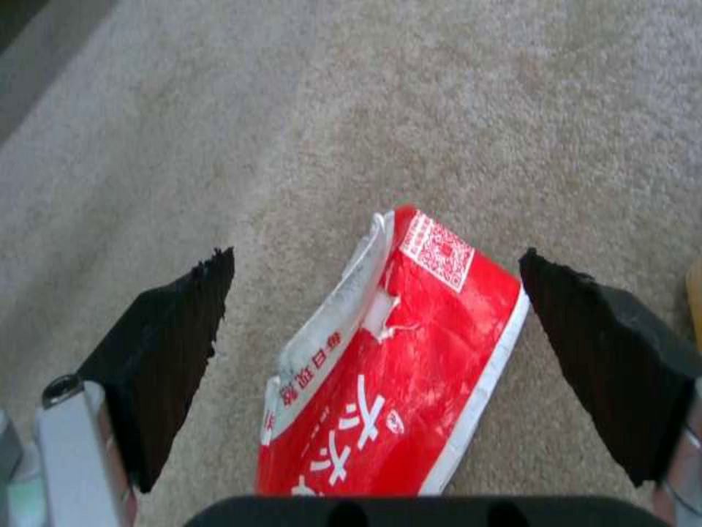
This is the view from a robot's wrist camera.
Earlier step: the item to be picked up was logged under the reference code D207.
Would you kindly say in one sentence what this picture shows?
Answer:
The picture shows a wrinkled red and white packet on a carpeted floor between the two dark fingers of a gripper.
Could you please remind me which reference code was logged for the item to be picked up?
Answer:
The logged reference code was D207.
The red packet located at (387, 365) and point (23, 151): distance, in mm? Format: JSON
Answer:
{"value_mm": 423}
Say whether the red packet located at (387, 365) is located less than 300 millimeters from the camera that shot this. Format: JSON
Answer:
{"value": true}
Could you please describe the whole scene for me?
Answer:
A crumpled red and white packet with white Chinese-style characters and a square printed code lies on a beige-grey carpet. Two dark, rough-edged gripper fingers reach in from the left and right, with the packet between them. A small part of a tan or yellowish object shows at the right edge.
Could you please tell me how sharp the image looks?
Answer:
The image is slightly soft and low in resolution, though the main objects are still clear.
